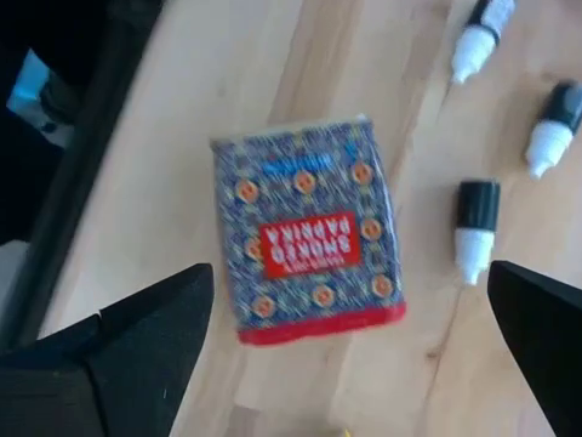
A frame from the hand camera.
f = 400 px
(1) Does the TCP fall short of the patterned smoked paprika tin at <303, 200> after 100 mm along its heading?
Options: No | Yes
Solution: No
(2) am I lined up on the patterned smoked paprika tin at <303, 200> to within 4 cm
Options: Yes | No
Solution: Yes
